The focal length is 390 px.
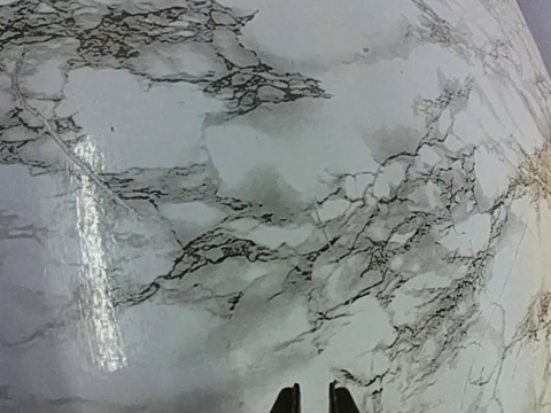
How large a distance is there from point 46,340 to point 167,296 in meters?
0.044

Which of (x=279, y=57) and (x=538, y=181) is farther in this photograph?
(x=538, y=181)

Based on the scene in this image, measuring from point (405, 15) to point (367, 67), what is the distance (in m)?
0.092

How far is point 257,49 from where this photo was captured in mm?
174

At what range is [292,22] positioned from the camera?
0.192m

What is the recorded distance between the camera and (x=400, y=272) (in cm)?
19.0

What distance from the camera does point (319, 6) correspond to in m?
0.208

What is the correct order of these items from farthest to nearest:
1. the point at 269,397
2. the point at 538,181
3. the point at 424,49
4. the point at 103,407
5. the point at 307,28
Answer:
the point at 538,181, the point at 424,49, the point at 307,28, the point at 269,397, the point at 103,407

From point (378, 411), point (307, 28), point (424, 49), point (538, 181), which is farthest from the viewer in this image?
point (538, 181)

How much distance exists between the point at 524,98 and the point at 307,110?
357 mm

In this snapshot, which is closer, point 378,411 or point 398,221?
point 378,411

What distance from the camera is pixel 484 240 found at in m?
0.246

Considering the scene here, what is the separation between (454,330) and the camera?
204 millimetres

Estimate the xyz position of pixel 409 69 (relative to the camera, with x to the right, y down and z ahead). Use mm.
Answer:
(90, -94, 243)

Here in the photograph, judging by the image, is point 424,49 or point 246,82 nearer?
point 246,82

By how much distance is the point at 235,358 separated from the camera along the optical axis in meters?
0.134

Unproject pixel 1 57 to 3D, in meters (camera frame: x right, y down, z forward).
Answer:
(-0.100, -0.052, 0.110)

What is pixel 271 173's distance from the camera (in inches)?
6.36

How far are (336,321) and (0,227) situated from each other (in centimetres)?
13.5

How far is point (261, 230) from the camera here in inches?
6.02

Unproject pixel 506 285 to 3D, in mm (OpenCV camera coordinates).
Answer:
(174, 61, 253)

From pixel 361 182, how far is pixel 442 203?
7.1cm

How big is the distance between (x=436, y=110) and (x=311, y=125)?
0.121 metres
